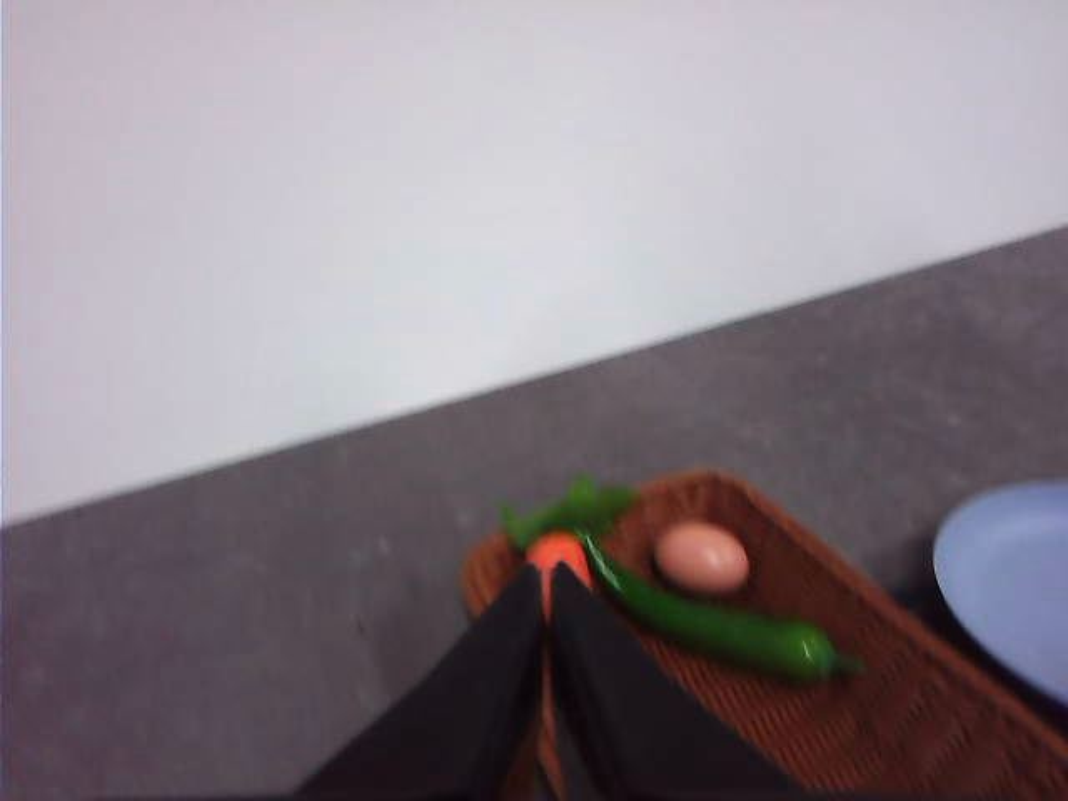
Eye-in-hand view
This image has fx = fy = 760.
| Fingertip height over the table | 289 mm |
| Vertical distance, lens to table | 373 mm |
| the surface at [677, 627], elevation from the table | 36 mm |
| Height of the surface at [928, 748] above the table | 33 mm |
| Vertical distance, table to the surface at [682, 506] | 50 mm |
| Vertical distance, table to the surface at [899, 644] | 58 mm |
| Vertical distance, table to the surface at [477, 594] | 67 mm |
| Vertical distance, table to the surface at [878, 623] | 59 mm |
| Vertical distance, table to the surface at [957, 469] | 0 mm |
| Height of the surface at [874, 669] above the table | 40 mm |
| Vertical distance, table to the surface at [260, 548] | 0 mm |
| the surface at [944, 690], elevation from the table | 57 mm |
